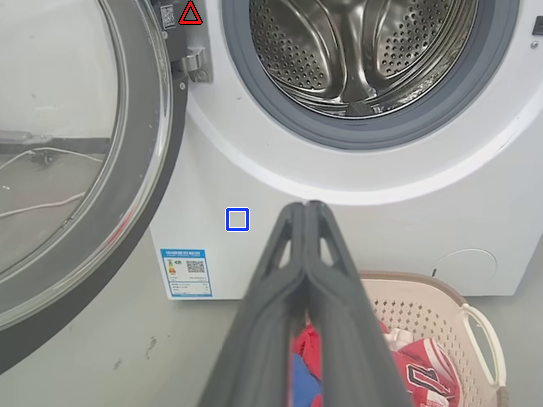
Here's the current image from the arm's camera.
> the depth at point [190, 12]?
45.1 centimeters
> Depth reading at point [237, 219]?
60.1 centimeters
